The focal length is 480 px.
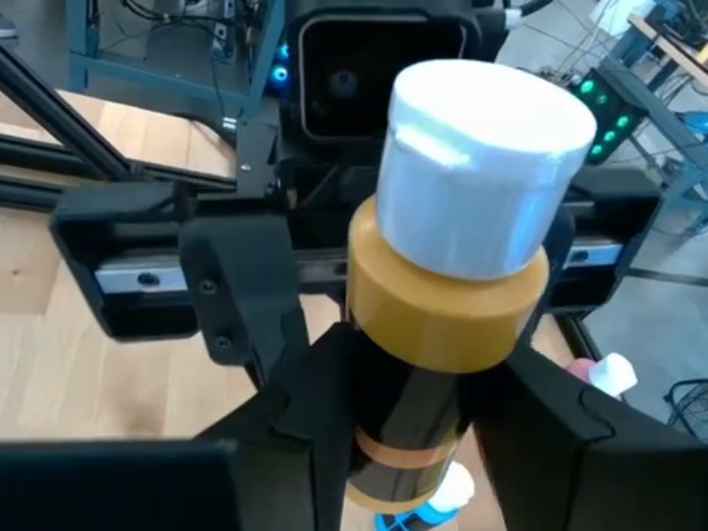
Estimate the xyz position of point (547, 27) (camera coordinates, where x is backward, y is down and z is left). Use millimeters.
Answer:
(-3970, -2024, -1650)

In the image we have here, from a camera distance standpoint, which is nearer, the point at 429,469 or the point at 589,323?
the point at 429,469

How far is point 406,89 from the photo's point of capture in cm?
6.5

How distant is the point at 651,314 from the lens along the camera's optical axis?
2344 mm

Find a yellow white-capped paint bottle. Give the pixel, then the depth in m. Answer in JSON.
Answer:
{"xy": [456, 280], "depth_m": 0.071}

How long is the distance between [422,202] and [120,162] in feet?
1.40

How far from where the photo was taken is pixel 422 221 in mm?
67

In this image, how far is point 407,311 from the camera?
0.07 m

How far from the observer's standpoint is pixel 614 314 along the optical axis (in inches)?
87.23

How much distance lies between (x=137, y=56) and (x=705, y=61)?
3210 mm

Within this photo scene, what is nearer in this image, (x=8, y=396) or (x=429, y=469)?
(x=429, y=469)

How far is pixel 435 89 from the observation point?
0.07 m

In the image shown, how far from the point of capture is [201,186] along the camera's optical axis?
51.3 centimetres

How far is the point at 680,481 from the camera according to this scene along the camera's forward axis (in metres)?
0.04

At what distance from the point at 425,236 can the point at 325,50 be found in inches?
3.36

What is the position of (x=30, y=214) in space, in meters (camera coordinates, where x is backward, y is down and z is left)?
(-0.434, -0.045, 0.287)

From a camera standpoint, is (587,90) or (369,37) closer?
(369,37)

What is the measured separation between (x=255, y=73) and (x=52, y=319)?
155.9 centimetres
